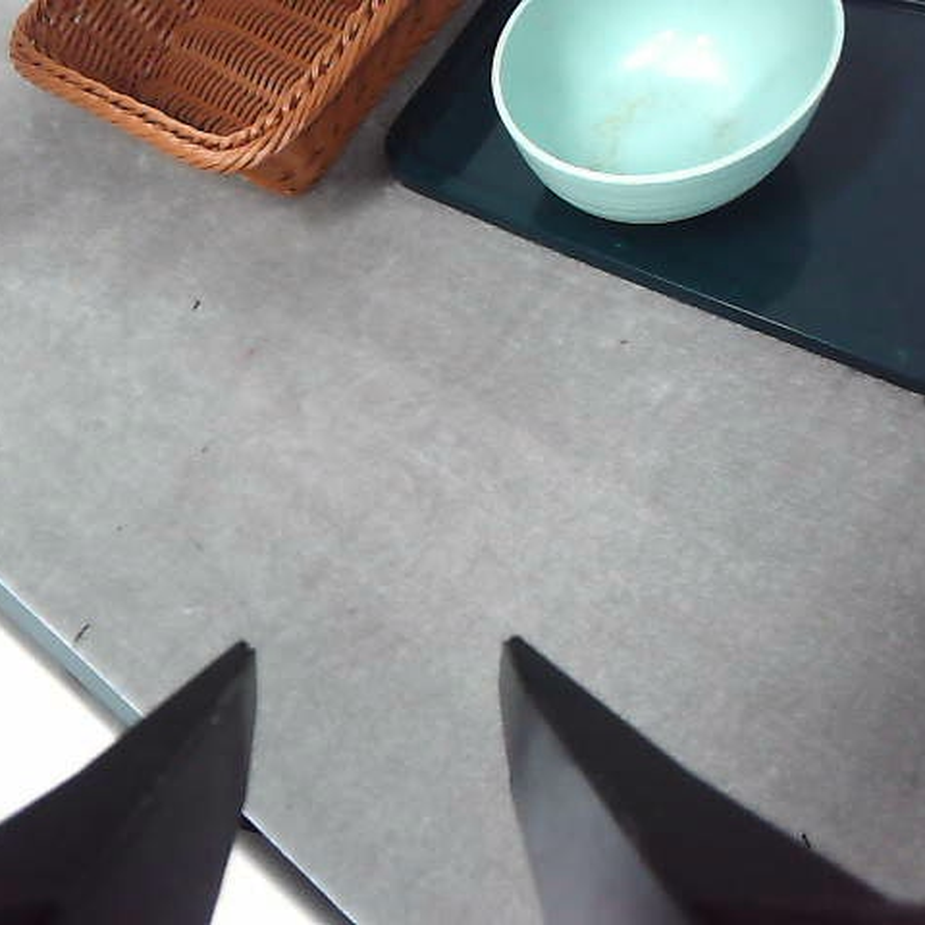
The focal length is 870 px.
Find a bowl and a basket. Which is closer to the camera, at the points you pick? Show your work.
Bowl: at (652, 110), depth ≈ 36.6 cm
Basket: at (253, 87), depth ≈ 44.3 cm
Depths: 36.6 < 44.3
Answer: bowl
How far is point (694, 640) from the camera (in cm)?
29.0
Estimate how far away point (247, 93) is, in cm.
44.2
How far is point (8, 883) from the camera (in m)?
0.069
